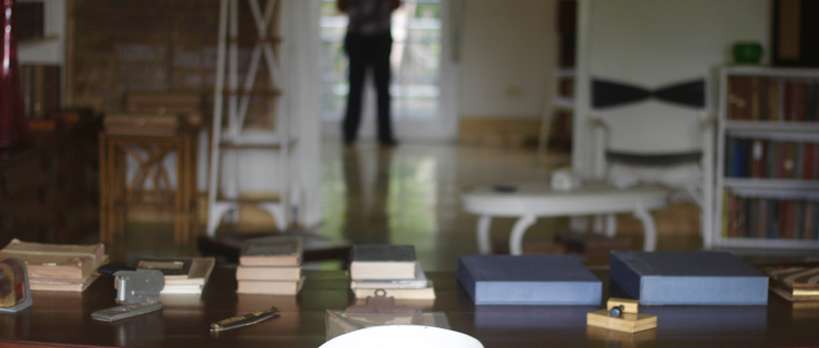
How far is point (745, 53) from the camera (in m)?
4.664
